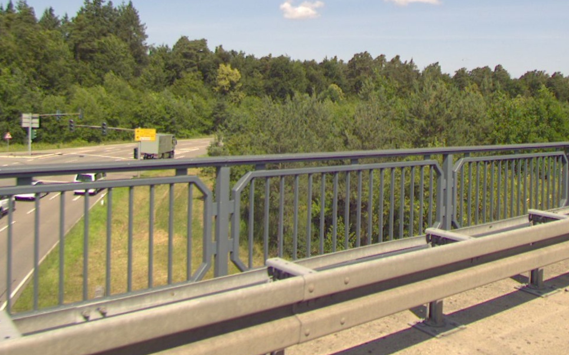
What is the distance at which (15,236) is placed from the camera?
37.5m

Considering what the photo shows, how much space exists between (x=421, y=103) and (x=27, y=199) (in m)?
32.9

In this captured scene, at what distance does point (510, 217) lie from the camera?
10900mm

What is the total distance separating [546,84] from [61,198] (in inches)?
1800

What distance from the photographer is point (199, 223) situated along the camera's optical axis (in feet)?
149

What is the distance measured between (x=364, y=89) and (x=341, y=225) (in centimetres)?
1263

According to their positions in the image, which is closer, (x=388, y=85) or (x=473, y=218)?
(x=473, y=218)

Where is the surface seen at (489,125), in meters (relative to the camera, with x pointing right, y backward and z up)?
(15.36, -43.15, 3.75)

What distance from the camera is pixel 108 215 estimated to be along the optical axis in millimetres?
45061

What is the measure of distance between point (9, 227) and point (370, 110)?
2483 cm

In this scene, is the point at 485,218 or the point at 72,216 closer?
the point at 485,218

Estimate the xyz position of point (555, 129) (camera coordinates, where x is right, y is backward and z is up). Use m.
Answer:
(24.83, -52.54, 4.21)

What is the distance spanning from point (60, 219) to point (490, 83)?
39.4 m

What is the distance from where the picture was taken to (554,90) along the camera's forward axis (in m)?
55.0

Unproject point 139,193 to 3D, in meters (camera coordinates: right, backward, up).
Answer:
(-13.99, -57.92, -1.47)

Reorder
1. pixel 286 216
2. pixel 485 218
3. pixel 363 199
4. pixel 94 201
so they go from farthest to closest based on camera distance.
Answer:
pixel 94 201 → pixel 286 216 → pixel 363 199 → pixel 485 218

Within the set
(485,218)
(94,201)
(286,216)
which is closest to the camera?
(485,218)

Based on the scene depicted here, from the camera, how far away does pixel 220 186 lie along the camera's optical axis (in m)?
49.9

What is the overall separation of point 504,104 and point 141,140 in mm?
48362

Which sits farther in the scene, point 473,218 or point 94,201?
point 94,201

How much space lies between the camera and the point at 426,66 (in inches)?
1578

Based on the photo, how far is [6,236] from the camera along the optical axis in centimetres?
3728

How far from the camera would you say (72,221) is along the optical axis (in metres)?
42.8
